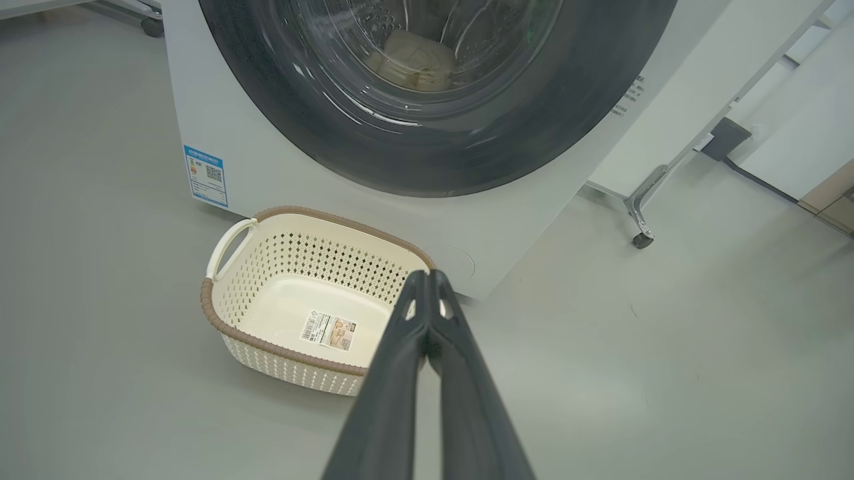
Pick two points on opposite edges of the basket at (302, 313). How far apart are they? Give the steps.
True size ≈ 23.9 cm
Endpoints: (277, 377), (340, 217)
Size in the image = sqrt((340 - 277)^2 + (377 - 217)^2) = 172 px
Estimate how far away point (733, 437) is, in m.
0.65
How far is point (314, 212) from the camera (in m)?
0.51
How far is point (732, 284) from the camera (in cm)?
115.8
